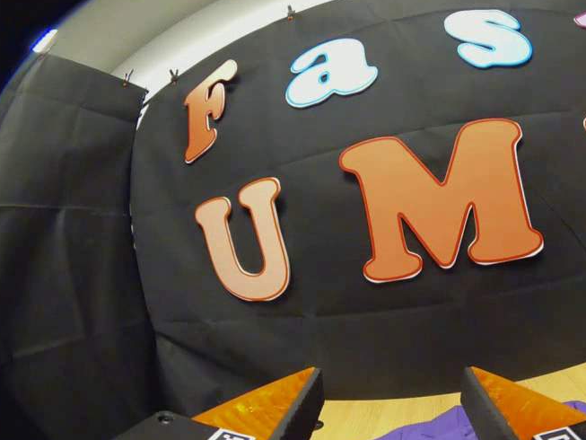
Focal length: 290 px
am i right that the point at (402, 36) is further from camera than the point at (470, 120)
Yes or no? Yes.
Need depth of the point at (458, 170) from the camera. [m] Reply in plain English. Looks like 0.332 m.
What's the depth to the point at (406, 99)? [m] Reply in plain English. It's roughly 0.372 m from the lens.
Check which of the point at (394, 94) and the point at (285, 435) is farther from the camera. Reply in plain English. The point at (394, 94) lies farther out.
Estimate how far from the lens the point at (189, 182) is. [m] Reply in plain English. Looks like 0.595 m.
